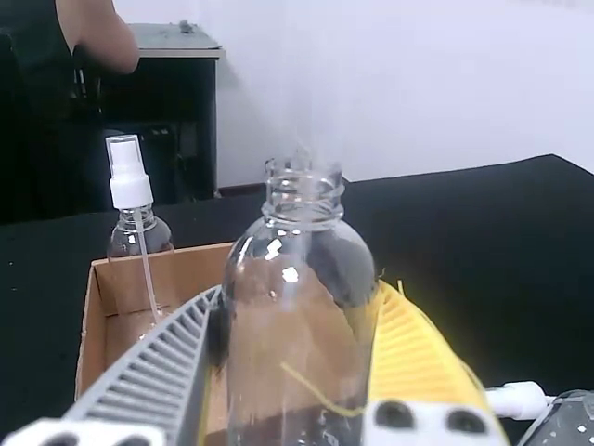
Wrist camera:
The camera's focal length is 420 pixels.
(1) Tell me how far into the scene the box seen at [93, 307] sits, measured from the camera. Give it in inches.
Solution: Approximately 11.4 inches
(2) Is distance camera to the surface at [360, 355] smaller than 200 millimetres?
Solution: Yes
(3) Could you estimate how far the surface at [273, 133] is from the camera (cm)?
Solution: Approximately 178.1 centimetres
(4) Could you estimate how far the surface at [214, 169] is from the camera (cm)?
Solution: Approximately 178.1 centimetres
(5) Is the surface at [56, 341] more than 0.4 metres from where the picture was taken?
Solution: No
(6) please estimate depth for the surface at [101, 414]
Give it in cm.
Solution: Approximately 7.8 centimetres
